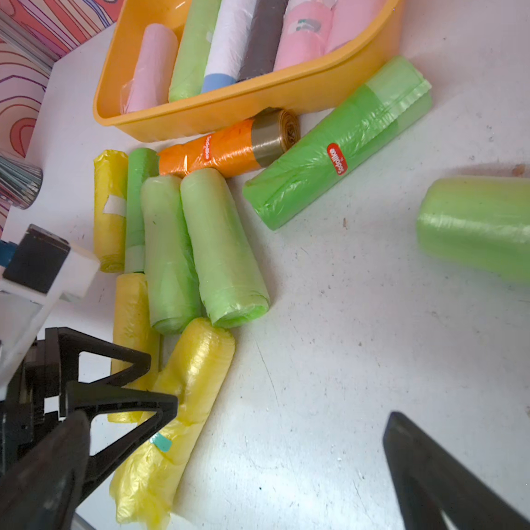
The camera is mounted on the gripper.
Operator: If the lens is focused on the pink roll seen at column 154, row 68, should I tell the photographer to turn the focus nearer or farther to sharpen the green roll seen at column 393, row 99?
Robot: Nearer
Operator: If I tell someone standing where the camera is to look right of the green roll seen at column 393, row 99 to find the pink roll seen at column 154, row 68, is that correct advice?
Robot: No
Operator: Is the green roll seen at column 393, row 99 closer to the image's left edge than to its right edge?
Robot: No
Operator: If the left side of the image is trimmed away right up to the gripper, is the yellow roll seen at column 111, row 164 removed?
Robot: Yes
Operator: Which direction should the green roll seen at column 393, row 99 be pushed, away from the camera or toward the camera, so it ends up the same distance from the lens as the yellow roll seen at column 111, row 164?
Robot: Away from the camera
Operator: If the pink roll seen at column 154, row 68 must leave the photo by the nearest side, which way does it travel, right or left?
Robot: Left
